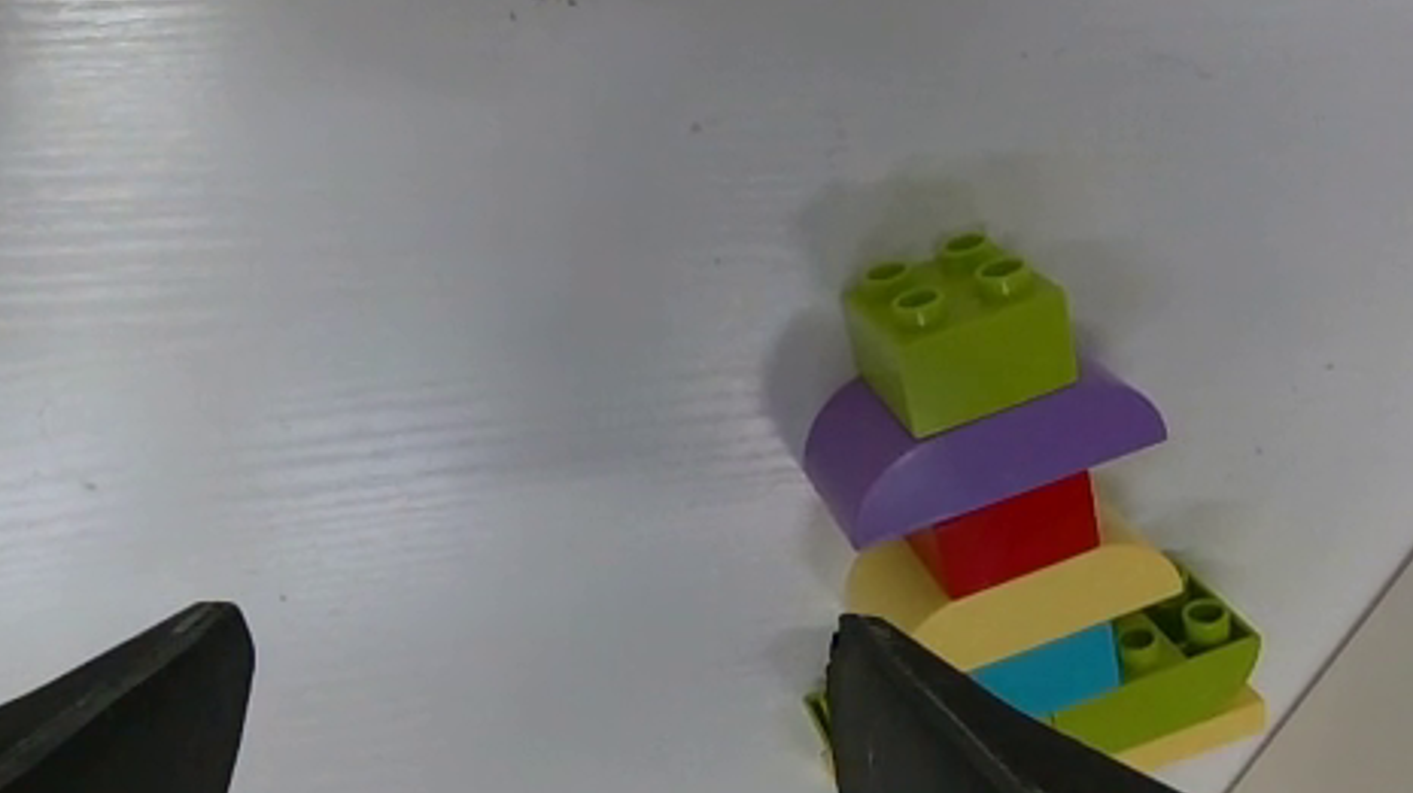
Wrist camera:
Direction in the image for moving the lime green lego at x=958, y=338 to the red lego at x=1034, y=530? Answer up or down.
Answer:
Down.
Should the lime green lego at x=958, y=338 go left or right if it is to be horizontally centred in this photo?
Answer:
Left.
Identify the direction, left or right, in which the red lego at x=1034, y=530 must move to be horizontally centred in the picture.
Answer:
Left.
